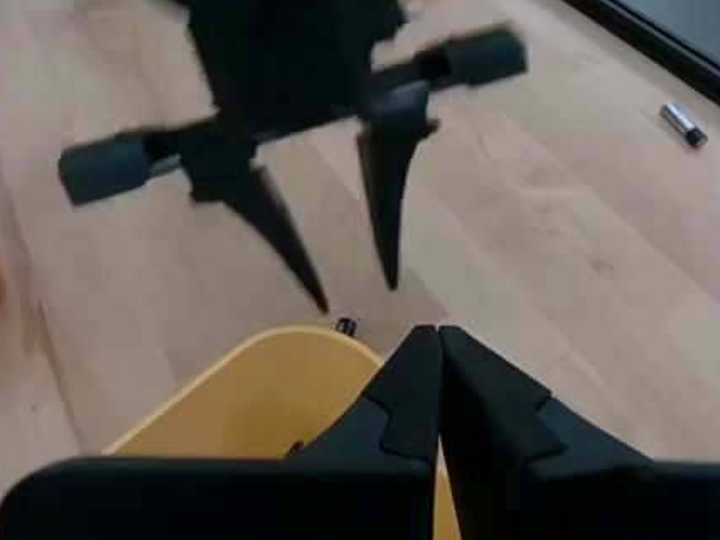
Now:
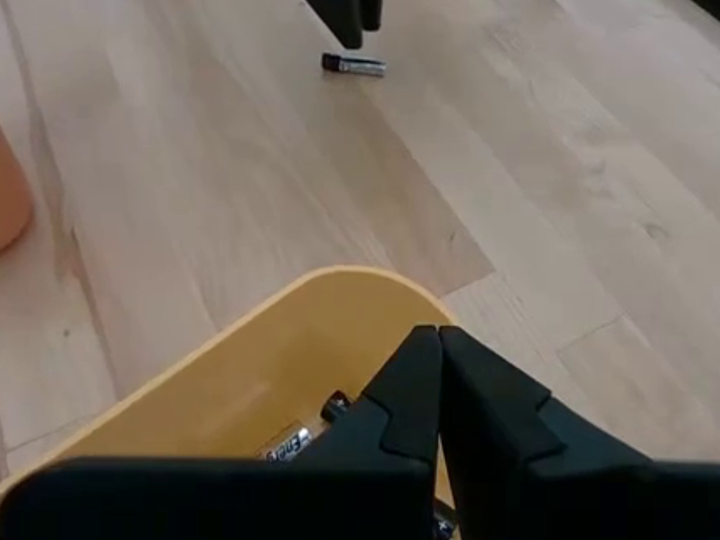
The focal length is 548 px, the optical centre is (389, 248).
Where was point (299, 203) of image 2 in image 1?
[258, 264]
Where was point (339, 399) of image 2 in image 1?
[300, 446]
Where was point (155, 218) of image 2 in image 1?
[121, 288]
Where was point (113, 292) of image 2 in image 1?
[80, 364]
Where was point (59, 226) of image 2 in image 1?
[27, 303]
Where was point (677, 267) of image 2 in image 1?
[622, 300]
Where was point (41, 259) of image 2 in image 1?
[9, 335]
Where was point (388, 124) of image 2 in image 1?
[343, 181]
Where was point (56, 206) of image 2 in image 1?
[24, 283]
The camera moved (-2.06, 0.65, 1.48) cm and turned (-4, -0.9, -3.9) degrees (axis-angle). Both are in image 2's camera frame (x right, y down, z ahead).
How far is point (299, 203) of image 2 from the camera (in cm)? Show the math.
In image 1: (258, 264)
Lens distortion: small
Without the rotation = (258, 264) rotated by (4, 0.9, 3.9) degrees = (267, 217)
Shift in x = 267 - 299 = -32 px
Pixels from centre = 267 - 389 = -122 px
Depth = (focal length * move right - pixels from centre * move ahead) / shift = (548 * (-2.06) - (-122) * 1.48) / (-32) = (-1128.88 - (-180.56)) / (-32) = -948.32 / (-32) = 29.6 cm
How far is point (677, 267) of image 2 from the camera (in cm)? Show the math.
In image 1: (622, 300)
Lens distortion: small
Without the rotation = (622, 300) rotated by (4, 0.9, 3.9) degrees = (628, 278)
Shift in x = 628 - 677 = -49 px
Pixels from centre = 628 - 389 = 239 px
Depth = (focal length * move right - pixels from centre * move ahead) / shift = (548 * (-2.06) - 239 * 1.48) / (-49) = (-1128.88 - 353.72) / (-49) = -1482.6 / (-49) = 30.3 cm
